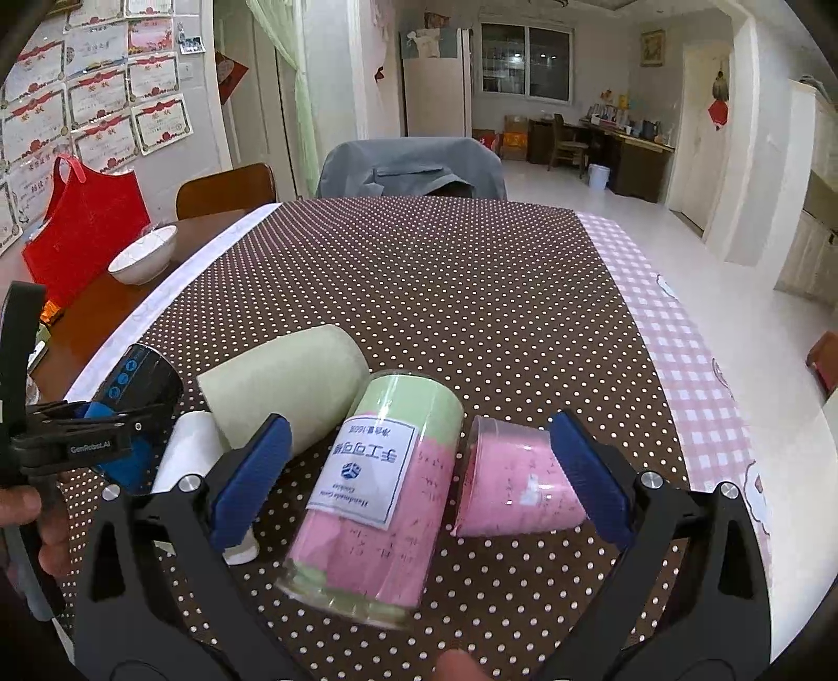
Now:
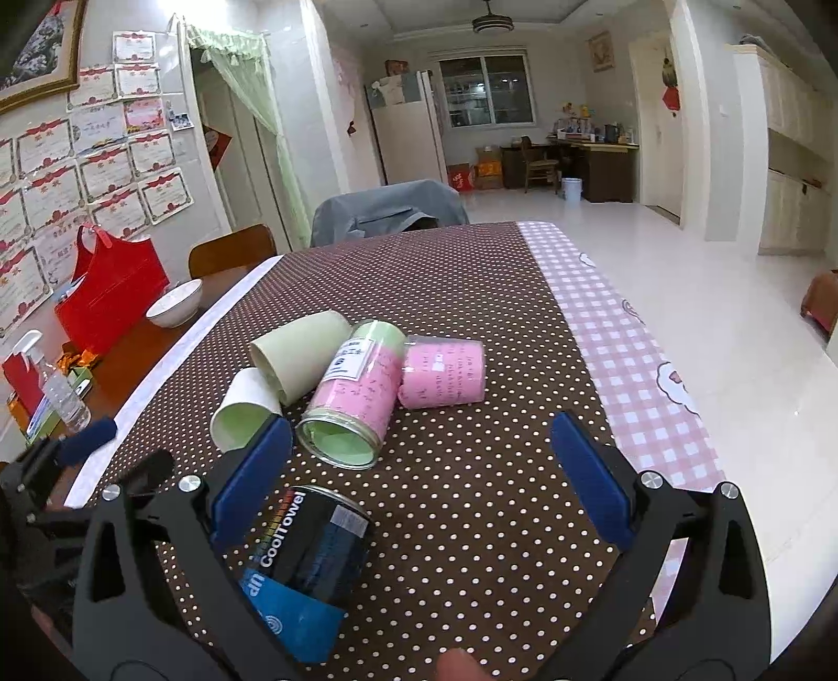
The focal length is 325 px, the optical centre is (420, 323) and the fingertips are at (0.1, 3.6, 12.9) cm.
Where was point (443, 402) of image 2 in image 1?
[519, 531]
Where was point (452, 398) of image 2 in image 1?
[535, 529]
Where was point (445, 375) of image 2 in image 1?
[536, 510]
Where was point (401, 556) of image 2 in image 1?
out of view
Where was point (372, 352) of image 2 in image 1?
[412, 457]
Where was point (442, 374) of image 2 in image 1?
[533, 509]
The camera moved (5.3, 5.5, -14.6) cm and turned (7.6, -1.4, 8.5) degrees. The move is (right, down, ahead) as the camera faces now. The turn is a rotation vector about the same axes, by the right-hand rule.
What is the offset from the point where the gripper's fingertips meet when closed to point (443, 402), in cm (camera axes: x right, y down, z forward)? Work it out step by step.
Same point in image 1: (519, 531)
Lens distortion: too large to triangulate
Depth: about 27.2 cm
Right of the camera = (x - centre x) * depth / focal length = (443 - 420) * 27.2 / 325 = 1.9 cm
Down from the camera = (y - centre y) * depth / focal length = (402 - 323) * 27.2 / 325 = 6.6 cm
Offset = (right, down, depth) - fingertips = (1.9, 6.6, 27.2) - (0.1, 3.6, 12.9) = (1.8, 3.0, 14.3) cm
Between the fingers? no
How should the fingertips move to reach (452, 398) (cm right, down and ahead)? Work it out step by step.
Same point in image 1: (535, 529)
Lens distortion: too large to triangulate
Depth: about 27.0 cm
Right of the camera: about 2.7 cm
Down from the camera: about 6.4 cm
Offset = (right, down, depth) - fingertips = (2.7, 6.4, 27.0) - (0.1, 3.6, 12.9) = (2.6, 2.8, 14.1) cm
Between the fingers? no
